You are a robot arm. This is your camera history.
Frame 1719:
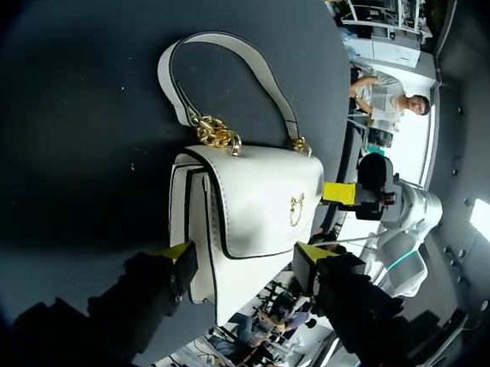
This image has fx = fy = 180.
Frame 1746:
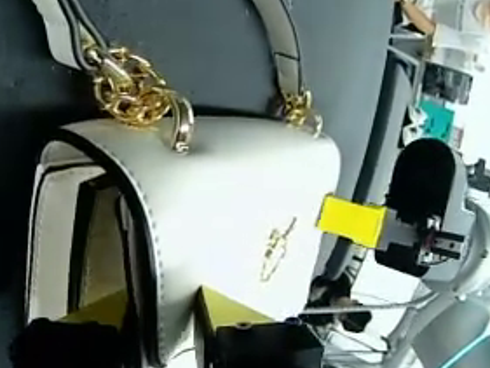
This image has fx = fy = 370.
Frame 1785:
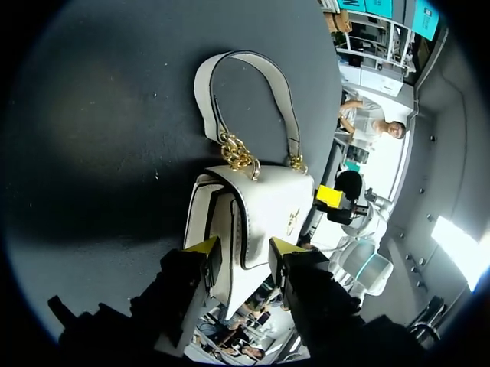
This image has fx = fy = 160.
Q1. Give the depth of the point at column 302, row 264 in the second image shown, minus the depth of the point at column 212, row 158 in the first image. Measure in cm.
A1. 13.7

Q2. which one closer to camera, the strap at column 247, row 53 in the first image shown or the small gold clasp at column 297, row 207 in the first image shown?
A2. strap

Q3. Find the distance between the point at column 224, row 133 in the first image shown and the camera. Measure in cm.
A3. 11.5

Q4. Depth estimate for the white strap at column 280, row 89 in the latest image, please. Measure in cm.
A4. 13.9

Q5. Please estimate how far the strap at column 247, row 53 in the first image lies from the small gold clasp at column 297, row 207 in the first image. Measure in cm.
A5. 15.1

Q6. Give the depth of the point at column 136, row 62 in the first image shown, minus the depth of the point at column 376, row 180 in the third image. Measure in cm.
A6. -330.3

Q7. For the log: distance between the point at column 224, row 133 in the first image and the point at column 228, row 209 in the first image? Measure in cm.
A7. 5.1

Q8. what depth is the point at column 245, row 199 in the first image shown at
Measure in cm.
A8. 10.5

